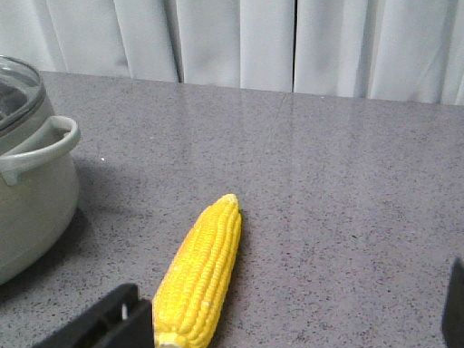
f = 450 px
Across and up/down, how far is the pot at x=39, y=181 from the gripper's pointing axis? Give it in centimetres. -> Shift 20.5 cm to the left and 5.0 cm down.
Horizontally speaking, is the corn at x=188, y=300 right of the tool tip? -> no
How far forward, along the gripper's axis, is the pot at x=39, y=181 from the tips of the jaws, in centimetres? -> Approximately 24.3 cm.
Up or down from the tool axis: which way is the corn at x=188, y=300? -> Go down.
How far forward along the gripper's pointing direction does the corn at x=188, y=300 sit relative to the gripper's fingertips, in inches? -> 6.8 in.
